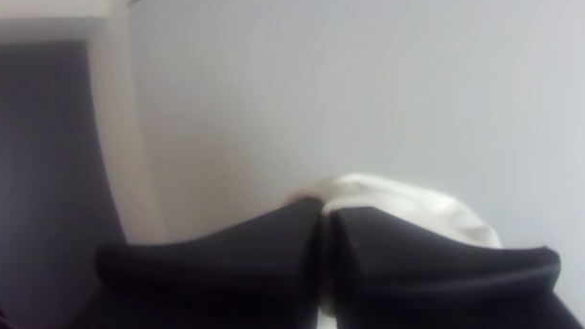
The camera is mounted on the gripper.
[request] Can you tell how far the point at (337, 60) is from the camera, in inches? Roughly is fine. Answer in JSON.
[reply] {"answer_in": 25}
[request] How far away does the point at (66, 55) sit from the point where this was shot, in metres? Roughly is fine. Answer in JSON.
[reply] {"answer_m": 1.39}
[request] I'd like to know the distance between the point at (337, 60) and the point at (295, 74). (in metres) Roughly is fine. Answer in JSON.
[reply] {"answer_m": 0.11}
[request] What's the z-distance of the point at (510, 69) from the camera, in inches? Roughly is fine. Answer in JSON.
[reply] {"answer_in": 18}
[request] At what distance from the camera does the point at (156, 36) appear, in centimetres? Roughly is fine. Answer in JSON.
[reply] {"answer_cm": 102}
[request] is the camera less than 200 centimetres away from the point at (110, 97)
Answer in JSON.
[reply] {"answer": true}
